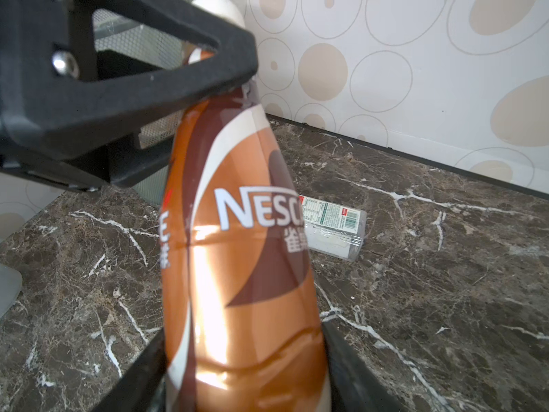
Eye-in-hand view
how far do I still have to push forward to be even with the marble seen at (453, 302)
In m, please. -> 0.151
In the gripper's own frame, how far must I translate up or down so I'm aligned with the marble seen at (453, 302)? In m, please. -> 0.148 down
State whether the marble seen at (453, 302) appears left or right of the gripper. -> right
